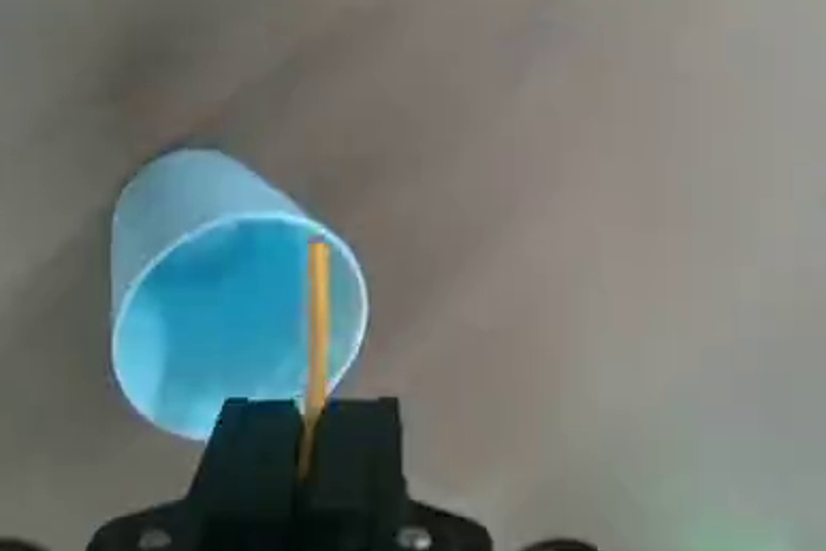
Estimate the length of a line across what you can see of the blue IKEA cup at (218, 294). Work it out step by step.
Actual span ≈ 7.4 cm
Edges: (112, 294), (368, 294)
Span in pixels = 368 − 112 = 256 px
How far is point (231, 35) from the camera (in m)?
0.290
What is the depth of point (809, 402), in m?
0.493
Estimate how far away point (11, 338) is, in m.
0.303
